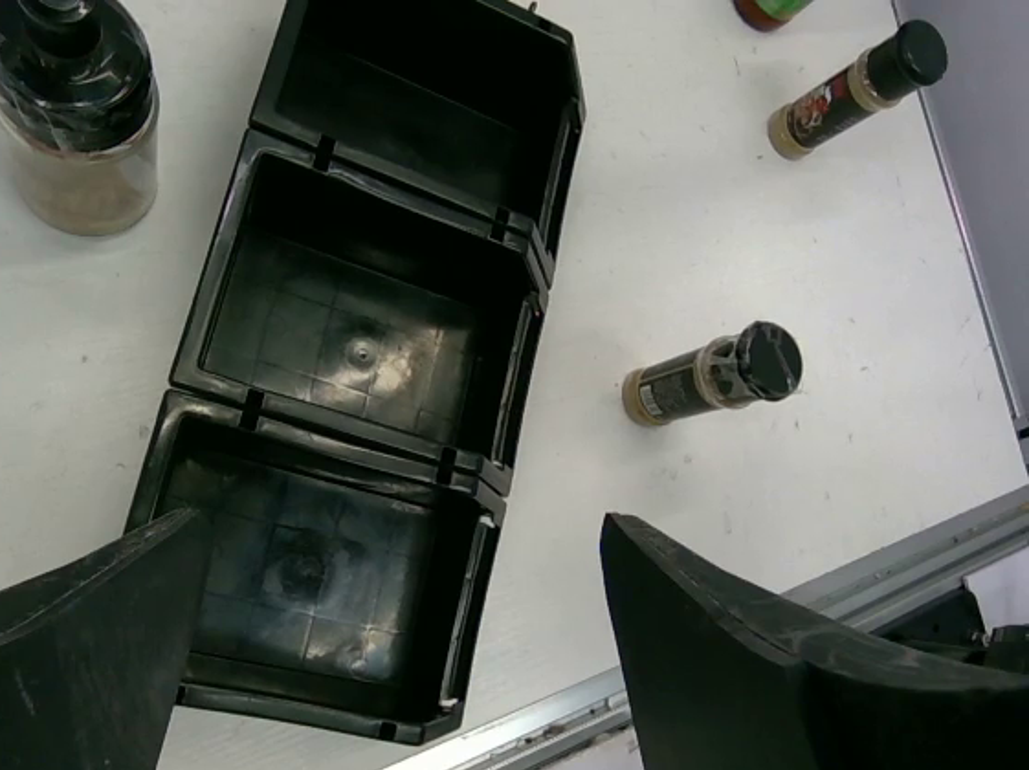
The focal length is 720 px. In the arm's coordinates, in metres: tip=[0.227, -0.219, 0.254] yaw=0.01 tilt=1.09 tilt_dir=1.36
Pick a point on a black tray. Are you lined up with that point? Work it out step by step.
Black tray: at (342, 609)
Going straight down, the gripper lands at: (243, 548)
Gap right in the picture ≈ 0.052 m
Gap up in the picture ≈ -0.032 m
Picture right, in the arm's axes = (cos(yaw), sin(yaw)) = (cos(0.01), sin(0.01)) = (1.000, 0.010)
Picture up, in the arm's axes = (-sin(yaw), cos(yaw)) = (-0.010, 1.000)
Move = gap right · picture right + gap up · picture up = 0.052 · (1.000, 0.010) + (-0.032) · (-0.010, 1.000) = (0.052, -0.031) m
Goal = tip + move = (0.227, -0.219) + (0.052, -0.031) = (0.279, -0.250) m
Length of the move = √(0.052² + (-0.031)²) = 0.061 m
Lined up (within 0.02 m)? 0.061 ≥ 0.02, so no
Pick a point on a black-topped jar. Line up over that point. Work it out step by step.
Black-topped jar: at (68, 83)
Going straight down, the gripper lands at: (243, 548)
Gap right in the picture ≈ -0.084 m
Gap up in the picture ≈ 0.162 m
Picture right, in the arm's axes = (cos(yaw), sin(yaw)) = (cos(0.01), sin(0.01)) = (1.000, 0.010)
Picture up, in the arm's axes = (-sin(yaw), cos(yaw)) = (-0.010, 1.000)
Move = gap right · picture right + gap up · picture up = -0.084 · (1.000, 0.010) + 0.162 · (-0.010, 1.000) = (-0.086, 0.161) m
Goal = tip + move = (0.227, -0.219) + (-0.086, 0.161) = (0.141, -0.058) m
Length of the move = √((-0.086)² + 0.161²) = 0.183 m
Lined up already (within 0.02 m)? 0.183 ≥ 0.02, so no
